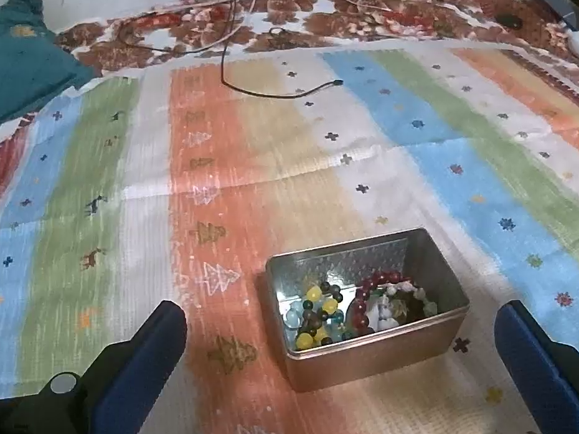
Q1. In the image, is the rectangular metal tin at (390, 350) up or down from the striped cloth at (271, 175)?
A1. down

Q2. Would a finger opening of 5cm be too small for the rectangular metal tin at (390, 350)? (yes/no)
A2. yes

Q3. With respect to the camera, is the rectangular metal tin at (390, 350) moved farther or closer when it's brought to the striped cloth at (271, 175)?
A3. farther

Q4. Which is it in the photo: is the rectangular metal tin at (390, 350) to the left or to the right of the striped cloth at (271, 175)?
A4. right

